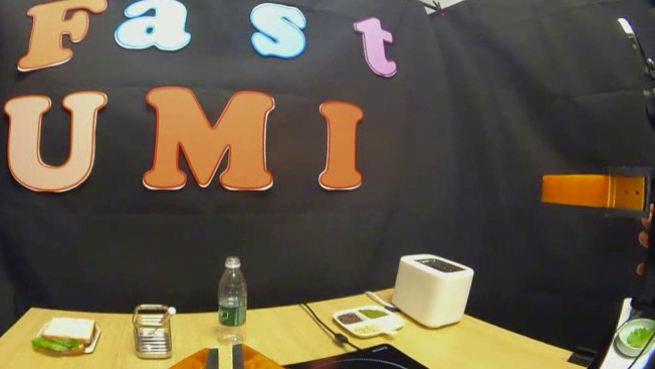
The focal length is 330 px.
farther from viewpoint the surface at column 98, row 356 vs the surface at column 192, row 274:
The surface at column 192, row 274.
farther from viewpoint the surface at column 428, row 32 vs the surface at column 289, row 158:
The surface at column 428, row 32.
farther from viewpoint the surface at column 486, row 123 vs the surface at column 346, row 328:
The surface at column 486, row 123.
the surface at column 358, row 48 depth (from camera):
102.9 cm.
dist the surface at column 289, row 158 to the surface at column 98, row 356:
77.6 cm.
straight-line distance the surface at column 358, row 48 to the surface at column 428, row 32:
34.1 cm.
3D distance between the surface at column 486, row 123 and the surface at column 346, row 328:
86.3 cm.
